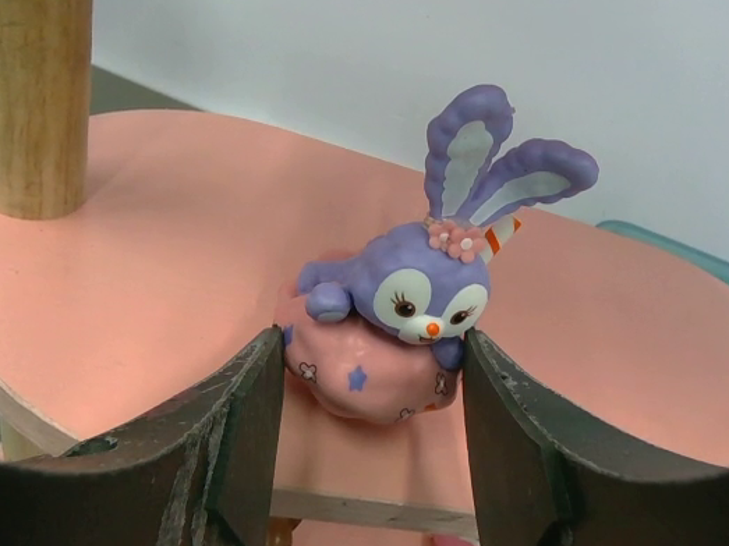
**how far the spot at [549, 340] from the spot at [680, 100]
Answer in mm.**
About 503 millimetres

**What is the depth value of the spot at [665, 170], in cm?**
About 62.6 centimetres

